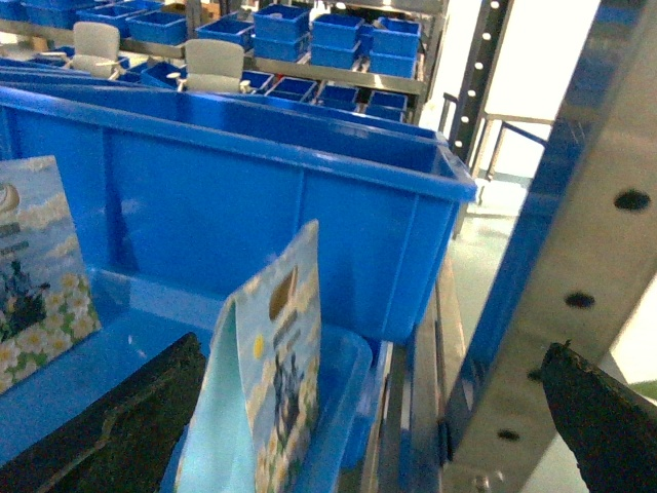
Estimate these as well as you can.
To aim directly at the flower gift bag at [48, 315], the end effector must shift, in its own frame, down.
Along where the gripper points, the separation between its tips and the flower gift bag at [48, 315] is 17.6 centimetres.
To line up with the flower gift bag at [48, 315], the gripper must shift left.
